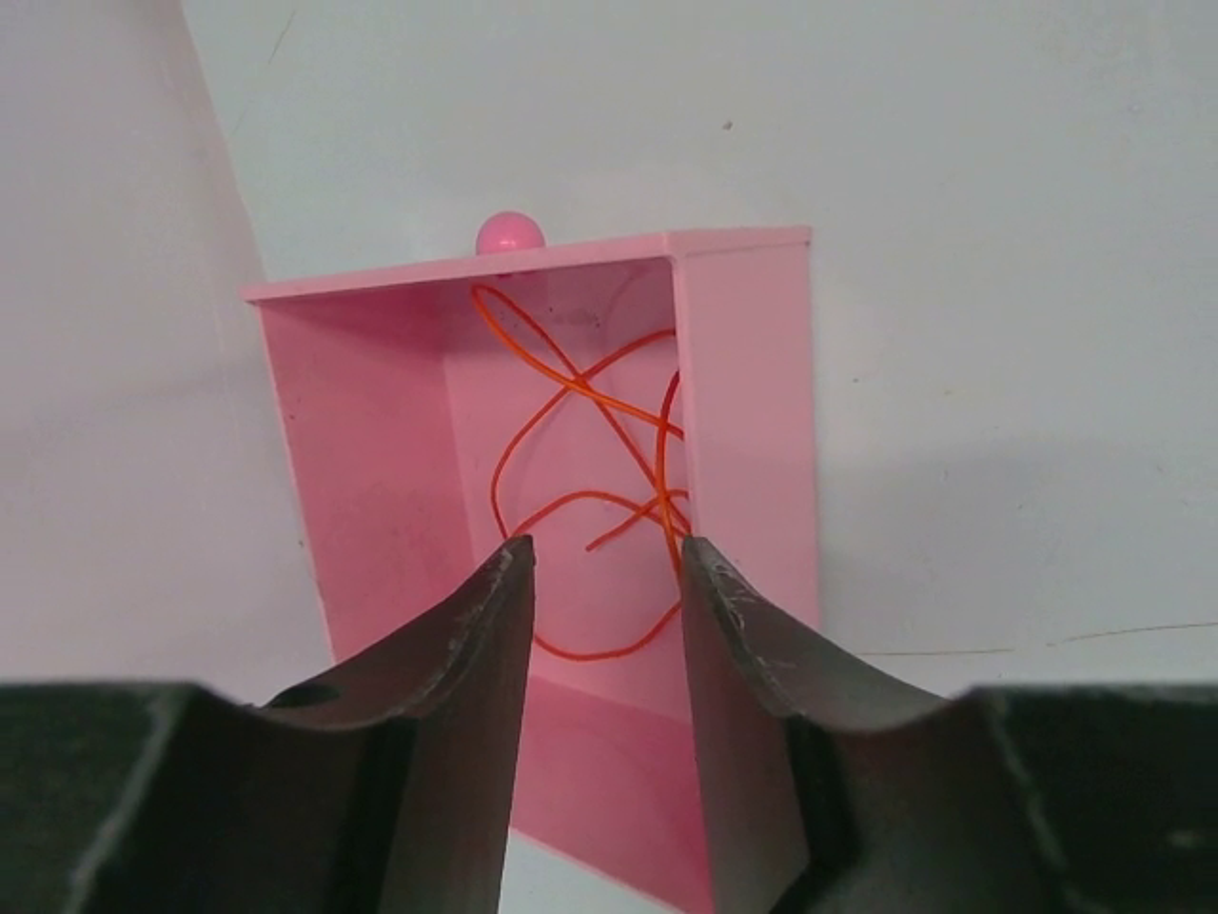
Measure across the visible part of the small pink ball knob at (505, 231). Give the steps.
Physical span ≈ 1.7 cm
Edge pixels: (478, 235), (538, 227)
Span in the image = √((538 − 478)² + (235 − 227)²) = 61 px
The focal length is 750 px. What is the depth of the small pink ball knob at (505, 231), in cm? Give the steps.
Distance from the camera = focal length × physical span ÷ span in the image = 750 × 1.7 ÷ 61 = 20.9 cm
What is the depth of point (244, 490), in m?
0.328
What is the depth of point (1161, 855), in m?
0.030
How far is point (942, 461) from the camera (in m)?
0.191
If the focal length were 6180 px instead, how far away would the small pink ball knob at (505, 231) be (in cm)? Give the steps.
Distance from the camera = focal length × physical span ÷ span in the image = 6180 × 1.7 ÷ 61 = 172.2 cm
